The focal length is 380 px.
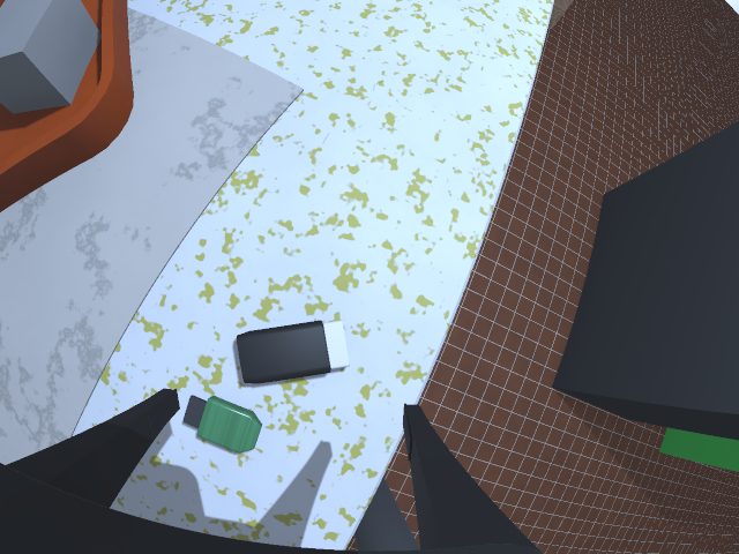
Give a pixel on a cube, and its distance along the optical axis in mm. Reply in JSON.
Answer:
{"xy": [44, 52], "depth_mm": 132}

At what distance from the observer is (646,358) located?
0.693 m

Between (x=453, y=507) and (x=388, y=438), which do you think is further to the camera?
(x=388, y=438)

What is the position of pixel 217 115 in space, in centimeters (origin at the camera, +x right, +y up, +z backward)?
(-8.4, 8.9, -18.7)

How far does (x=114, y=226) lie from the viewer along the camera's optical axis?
170 mm

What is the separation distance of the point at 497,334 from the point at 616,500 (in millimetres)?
811

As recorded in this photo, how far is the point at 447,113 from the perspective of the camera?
20.6cm

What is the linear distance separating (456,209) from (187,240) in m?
0.140

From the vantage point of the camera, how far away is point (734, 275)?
510 mm

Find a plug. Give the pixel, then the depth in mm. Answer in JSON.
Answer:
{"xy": [223, 423], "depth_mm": 157}

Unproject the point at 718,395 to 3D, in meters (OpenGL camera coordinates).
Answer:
(0.625, -0.212, -0.458)

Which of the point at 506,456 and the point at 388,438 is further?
the point at 506,456

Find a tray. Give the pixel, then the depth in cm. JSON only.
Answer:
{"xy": [81, 128], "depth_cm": 14.9}

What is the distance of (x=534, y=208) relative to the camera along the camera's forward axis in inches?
43.05

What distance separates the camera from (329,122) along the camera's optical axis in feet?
0.642

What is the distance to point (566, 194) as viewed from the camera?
1.121 meters

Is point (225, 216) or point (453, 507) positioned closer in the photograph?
point (453, 507)

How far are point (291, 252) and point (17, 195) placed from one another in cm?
18.1

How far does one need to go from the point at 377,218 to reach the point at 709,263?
82.9 centimetres

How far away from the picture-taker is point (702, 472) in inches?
41.53
